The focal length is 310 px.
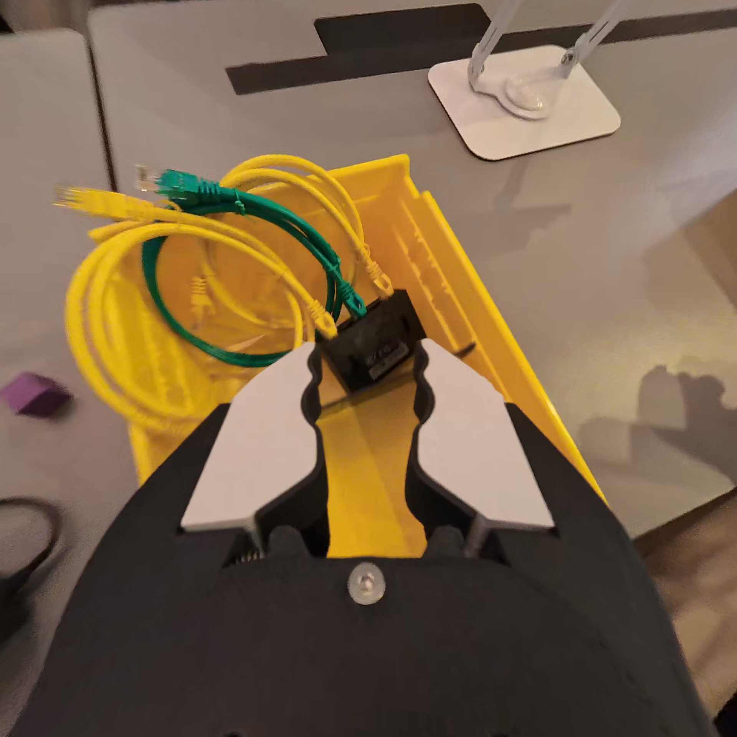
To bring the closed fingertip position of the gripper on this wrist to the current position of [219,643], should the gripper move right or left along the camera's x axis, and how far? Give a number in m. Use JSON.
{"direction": "left", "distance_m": 0.021}

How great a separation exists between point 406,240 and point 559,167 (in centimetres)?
27.5

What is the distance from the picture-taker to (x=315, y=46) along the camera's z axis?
15.82 inches

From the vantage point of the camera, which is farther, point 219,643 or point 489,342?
point 489,342

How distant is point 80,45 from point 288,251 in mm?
416

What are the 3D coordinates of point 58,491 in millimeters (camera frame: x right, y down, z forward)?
(-241, 95, 241)

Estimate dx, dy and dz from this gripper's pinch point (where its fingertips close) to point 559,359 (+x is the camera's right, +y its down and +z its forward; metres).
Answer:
(0.187, 0.002, 0.159)

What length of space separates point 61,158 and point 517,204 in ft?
1.608

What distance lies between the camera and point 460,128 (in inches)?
14.81

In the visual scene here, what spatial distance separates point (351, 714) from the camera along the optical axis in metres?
0.037

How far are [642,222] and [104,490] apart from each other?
0.605m

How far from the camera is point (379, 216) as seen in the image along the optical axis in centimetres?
26.2

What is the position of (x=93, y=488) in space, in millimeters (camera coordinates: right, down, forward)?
(-217, 94, 243)

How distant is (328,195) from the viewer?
222 mm

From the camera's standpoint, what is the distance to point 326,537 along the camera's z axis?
0.773ft

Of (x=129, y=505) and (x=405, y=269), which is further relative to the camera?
(x=405, y=269)

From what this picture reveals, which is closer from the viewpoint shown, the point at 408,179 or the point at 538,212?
the point at 408,179

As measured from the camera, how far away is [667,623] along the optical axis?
0.158 feet

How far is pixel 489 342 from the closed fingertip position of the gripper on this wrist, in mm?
101

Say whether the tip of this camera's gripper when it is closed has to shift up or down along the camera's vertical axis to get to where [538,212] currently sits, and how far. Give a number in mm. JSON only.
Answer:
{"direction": "up", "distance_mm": 169}

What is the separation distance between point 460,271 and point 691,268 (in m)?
0.338

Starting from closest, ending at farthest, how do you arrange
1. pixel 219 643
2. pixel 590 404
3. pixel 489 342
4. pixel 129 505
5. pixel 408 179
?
pixel 219 643
pixel 129 505
pixel 489 342
pixel 408 179
pixel 590 404

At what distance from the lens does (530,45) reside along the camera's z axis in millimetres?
441

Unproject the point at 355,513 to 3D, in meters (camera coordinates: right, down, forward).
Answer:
(-0.010, 0.115, 0.245)

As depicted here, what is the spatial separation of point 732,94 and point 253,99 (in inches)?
26.57

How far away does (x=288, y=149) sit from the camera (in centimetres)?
34.9

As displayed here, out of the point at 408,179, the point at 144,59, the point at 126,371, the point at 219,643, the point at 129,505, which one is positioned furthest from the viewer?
the point at 144,59
